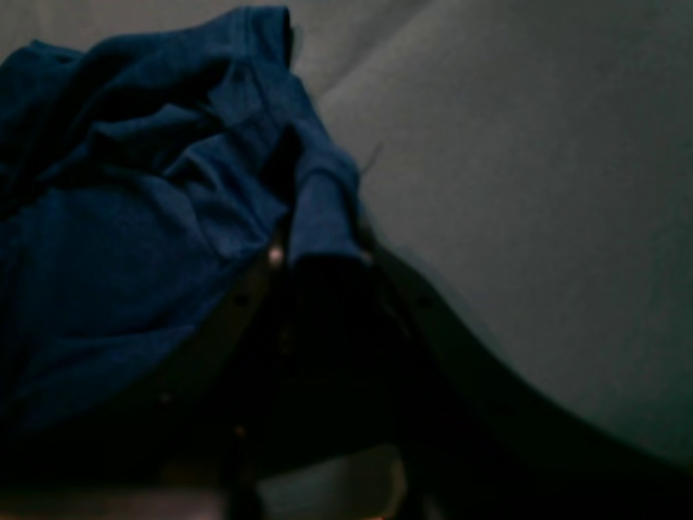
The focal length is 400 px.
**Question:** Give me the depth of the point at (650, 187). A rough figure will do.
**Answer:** 117 millimetres

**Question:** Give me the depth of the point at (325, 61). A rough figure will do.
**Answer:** 175 millimetres

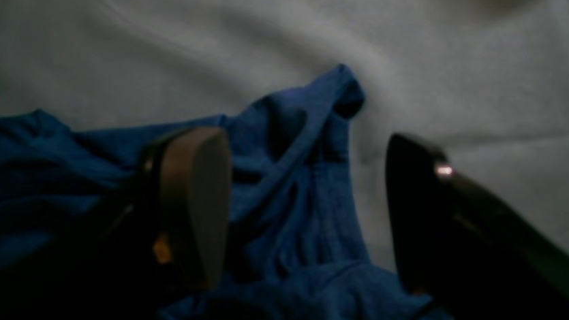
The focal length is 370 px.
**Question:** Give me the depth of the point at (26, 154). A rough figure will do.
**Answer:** 232 millimetres

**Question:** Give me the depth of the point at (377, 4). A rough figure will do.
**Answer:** 259 millimetres

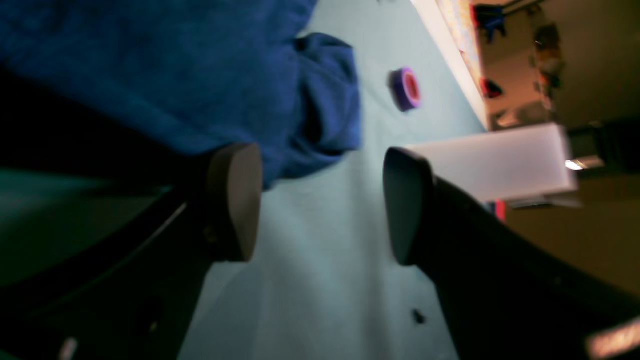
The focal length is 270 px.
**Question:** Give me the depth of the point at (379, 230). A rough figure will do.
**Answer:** 245 millimetres

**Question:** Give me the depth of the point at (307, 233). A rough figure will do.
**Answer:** 177 millimetres

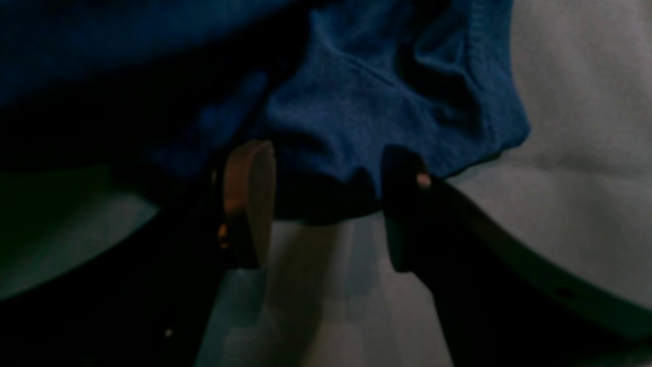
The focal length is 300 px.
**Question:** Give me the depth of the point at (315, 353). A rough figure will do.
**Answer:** 133 millimetres

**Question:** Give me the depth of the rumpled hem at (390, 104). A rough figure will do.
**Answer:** 124 millimetres

